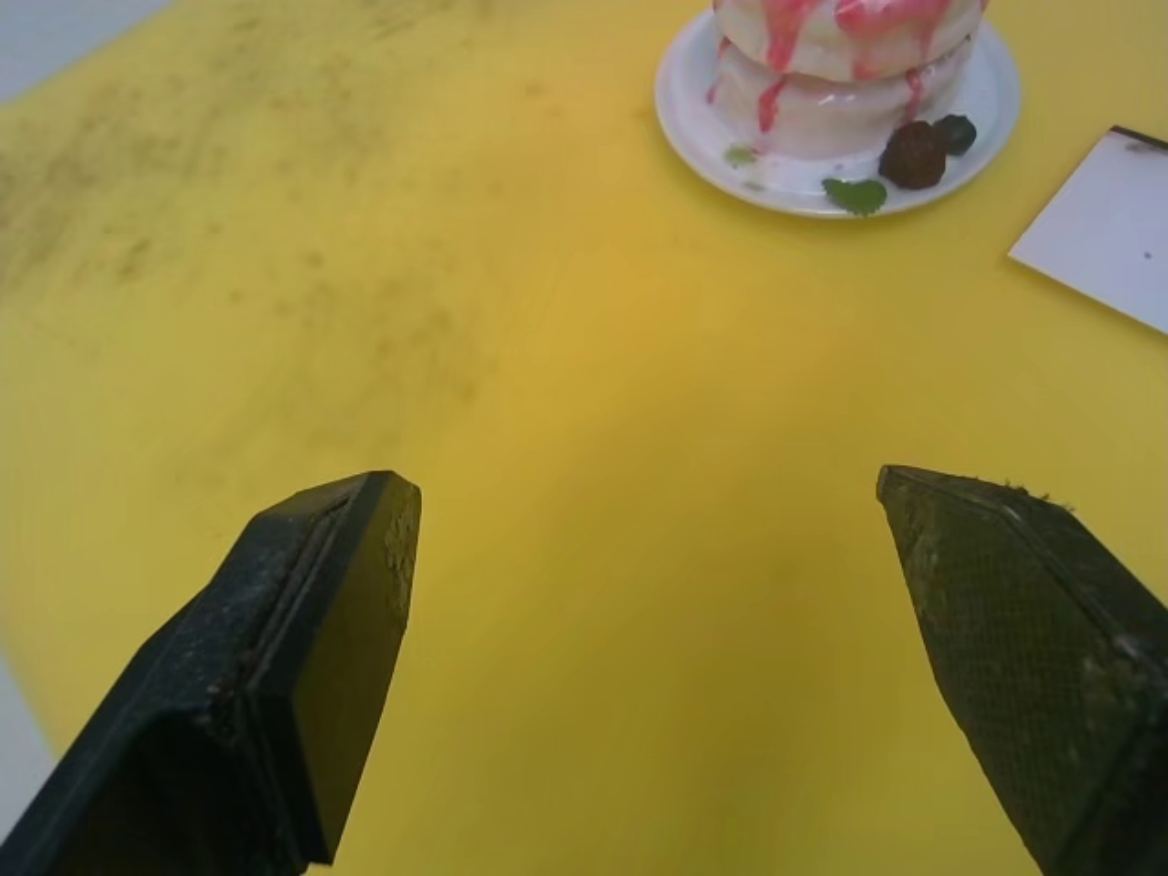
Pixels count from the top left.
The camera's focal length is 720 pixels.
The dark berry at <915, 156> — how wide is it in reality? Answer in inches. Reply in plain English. Close to 0.7 inches.
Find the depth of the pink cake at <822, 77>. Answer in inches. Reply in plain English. Roughly 8.0 inches.
